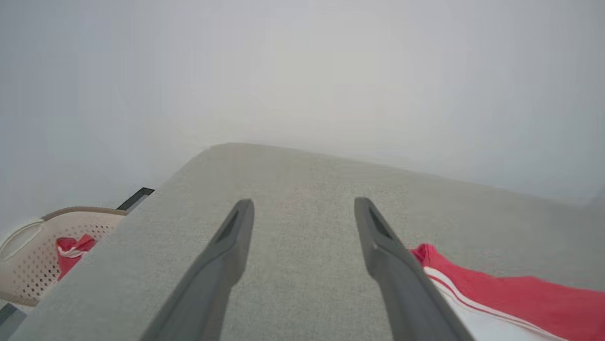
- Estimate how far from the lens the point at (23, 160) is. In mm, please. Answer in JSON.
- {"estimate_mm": 767}
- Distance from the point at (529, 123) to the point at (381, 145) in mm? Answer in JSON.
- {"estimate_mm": 352}
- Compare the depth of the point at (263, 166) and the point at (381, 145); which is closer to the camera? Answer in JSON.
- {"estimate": "point at (263, 166)"}
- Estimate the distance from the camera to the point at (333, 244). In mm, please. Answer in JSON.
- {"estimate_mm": 314}
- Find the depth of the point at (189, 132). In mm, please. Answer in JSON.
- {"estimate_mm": 732}
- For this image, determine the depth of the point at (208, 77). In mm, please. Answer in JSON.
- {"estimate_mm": 639}
